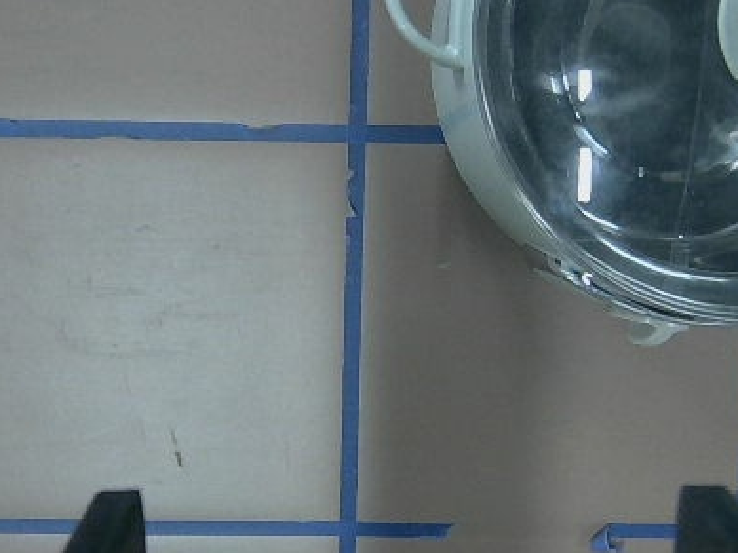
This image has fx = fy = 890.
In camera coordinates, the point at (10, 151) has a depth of 49.0 centimetres.
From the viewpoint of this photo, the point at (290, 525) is 53.7 centimetres away.
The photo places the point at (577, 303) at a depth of 51.7 centimetres.
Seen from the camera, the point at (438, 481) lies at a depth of 53.5 centimetres.
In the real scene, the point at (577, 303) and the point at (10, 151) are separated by 33.1 centimetres, point to point.
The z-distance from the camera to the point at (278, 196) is 50.0 centimetres.
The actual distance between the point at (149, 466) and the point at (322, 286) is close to 15.2 centimetres.
